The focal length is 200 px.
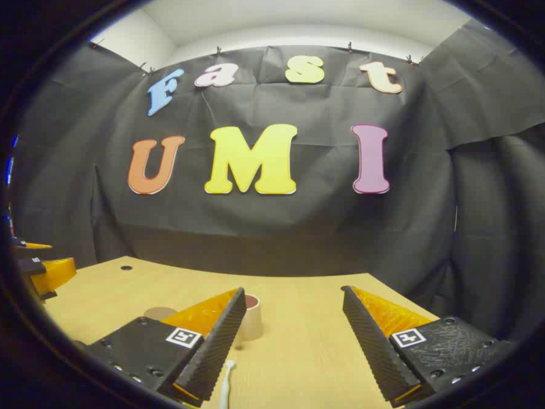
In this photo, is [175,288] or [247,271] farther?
[247,271]

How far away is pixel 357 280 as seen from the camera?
1.991 ft

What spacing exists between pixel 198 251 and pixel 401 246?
0.812 m

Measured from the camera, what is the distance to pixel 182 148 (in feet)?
2.374

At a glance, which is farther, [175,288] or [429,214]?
[429,214]

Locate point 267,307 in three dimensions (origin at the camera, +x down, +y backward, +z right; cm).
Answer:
(31.5, -46.2, -2.2)

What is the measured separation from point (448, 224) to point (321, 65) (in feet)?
3.488

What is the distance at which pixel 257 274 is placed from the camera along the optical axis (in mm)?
701

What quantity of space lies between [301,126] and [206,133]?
1.274ft

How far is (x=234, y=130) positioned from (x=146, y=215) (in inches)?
21.08

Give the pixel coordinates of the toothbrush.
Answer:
(226, 387)

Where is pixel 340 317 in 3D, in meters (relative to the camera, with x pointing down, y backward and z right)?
(0.320, -0.384, 0.159)

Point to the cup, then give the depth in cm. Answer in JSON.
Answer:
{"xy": [252, 317], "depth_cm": 30.2}

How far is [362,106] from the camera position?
68.2 cm

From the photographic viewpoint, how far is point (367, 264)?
678mm

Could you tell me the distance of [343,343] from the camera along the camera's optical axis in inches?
10.90

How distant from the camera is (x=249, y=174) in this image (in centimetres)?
69.7

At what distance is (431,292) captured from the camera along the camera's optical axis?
615mm
